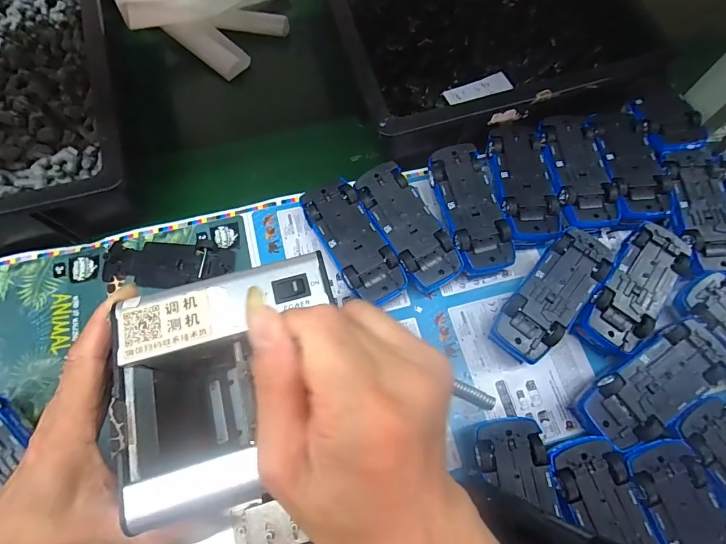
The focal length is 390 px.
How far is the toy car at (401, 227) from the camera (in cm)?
38.3
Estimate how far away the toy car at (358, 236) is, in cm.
37.7
